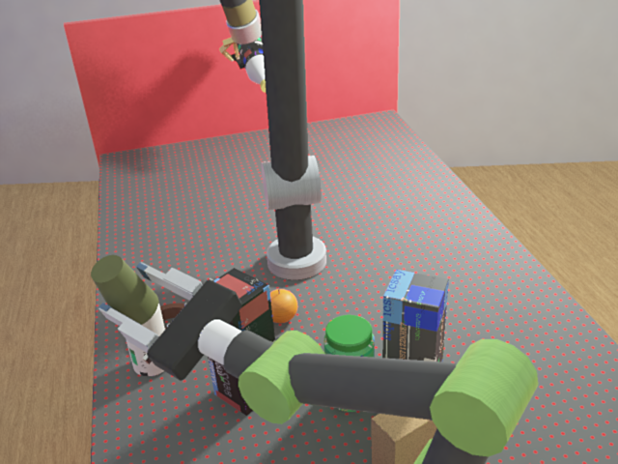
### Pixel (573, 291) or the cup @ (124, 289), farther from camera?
Pixel (573, 291).

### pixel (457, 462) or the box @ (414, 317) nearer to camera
Pixel (457, 462).

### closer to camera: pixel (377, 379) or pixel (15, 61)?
Pixel (377, 379).

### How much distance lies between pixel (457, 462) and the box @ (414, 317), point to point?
29.6 centimetres.

